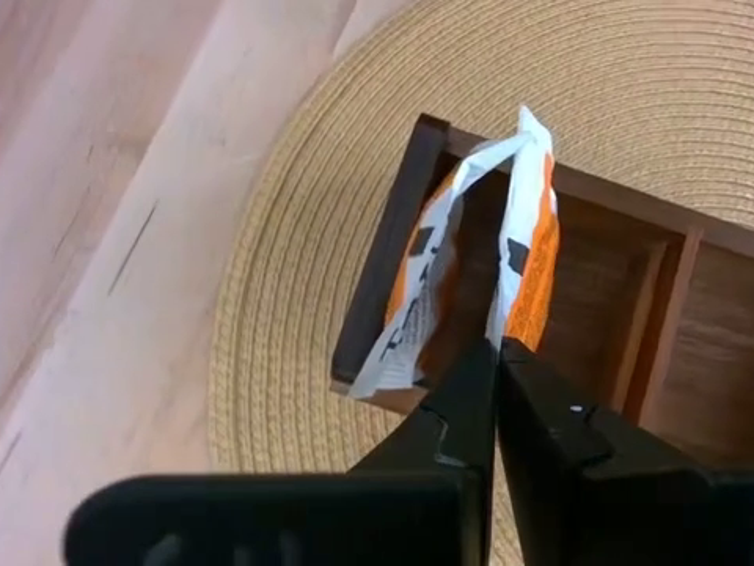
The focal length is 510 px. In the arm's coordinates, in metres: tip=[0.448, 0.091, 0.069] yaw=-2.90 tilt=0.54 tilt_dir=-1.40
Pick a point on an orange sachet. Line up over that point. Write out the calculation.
Orange sachet: at (528, 250)
Spot straight below the gripper: (476, 369)
Offset right in the picture ≈ 0.006 m
Offset up in the picture ≈ 0.026 m
Picture right, in the arm's axes = (cos(yaw), sin(yaw)) = (cos(-2.90), sin(-2.90)) = (-0.971, -0.239)
Picture up, in the arm's axes = (-sin(yaw), cos(yaw)) = (0.239, -0.971)
Move = offset right · picture right + offset up · picture up = 0.006 · (-0.971, -0.239) + 0.026 · (0.239, -0.971) = (0.000, -0.027) m
Goal = tip + move = (0.448, 0.091) + (0.000, -0.027) = (0.448, 0.064) m
Distance to move = √(0.000² + (-0.027)²) = 0.027 m
Lined up before the move (within 0.02 m)? 0.027 ≥ 0.02, so no
